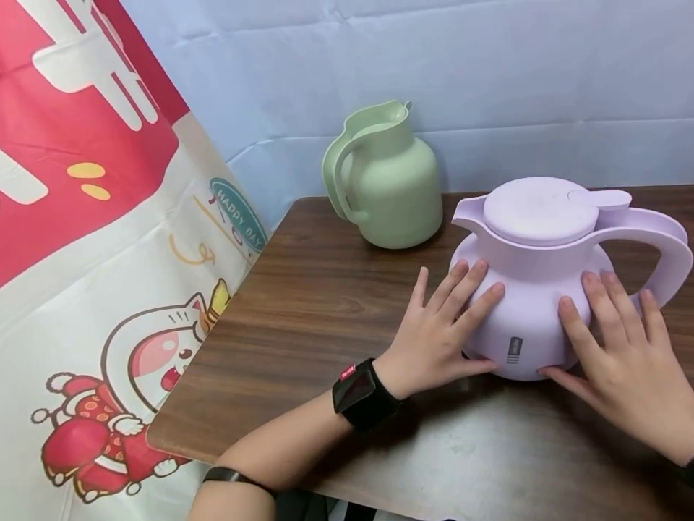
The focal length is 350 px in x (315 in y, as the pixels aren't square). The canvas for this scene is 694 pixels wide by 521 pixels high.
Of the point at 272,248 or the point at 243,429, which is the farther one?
the point at 272,248

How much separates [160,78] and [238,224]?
1.250ft

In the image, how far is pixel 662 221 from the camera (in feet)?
0.83

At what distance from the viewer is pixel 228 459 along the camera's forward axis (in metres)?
0.38

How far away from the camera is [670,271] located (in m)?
0.26

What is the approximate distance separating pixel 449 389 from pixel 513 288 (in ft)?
0.73

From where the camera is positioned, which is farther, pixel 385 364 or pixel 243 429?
pixel 243 429

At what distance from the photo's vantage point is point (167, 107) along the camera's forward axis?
0.59m

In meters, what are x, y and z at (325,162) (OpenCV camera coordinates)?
(-0.028, -0.151, 0.483)

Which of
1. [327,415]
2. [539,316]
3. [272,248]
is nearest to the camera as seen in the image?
[539,316]

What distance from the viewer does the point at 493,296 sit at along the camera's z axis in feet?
0.98

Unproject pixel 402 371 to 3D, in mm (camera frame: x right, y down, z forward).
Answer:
(56, 122, 339)

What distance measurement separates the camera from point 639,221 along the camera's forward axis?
0.26 meters

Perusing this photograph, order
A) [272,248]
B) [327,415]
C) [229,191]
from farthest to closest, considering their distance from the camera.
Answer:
[229,191], [272,248], [327,415]

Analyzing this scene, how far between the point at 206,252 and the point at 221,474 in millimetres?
381

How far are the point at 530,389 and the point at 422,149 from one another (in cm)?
39.5

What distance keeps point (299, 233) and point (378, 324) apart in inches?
12.38

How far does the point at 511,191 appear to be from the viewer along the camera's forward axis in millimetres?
287

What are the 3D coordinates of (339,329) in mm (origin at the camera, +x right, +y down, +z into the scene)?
(-11, 120, 547)

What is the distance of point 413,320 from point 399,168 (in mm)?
261

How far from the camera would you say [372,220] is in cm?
56.4

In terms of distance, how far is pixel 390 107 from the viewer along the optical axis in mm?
548

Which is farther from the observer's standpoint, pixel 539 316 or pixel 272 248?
pixel 272 248
